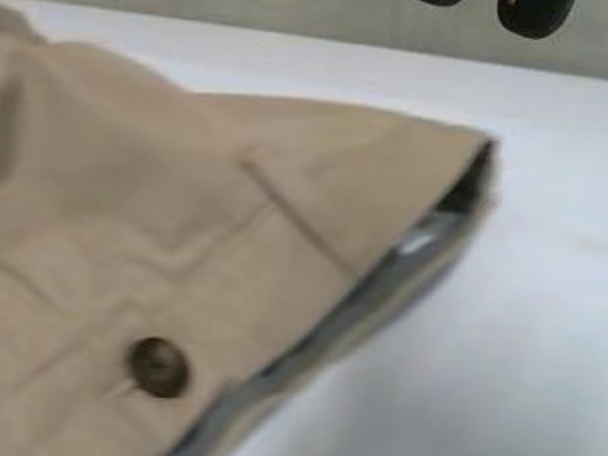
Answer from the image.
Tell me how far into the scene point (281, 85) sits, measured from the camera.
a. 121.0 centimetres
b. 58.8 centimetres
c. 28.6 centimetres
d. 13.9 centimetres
b. 58.8 centimetres
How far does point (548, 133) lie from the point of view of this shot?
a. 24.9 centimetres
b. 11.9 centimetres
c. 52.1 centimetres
c. 52.1 centimetres
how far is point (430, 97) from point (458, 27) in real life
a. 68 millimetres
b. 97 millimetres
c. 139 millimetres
c. 139 millimetres
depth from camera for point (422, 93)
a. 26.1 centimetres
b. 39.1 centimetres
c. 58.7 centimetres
c. 58.7 centimetres
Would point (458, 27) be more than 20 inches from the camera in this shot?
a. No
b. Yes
b. Yes
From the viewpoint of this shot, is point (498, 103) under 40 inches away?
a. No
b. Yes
b. Yes
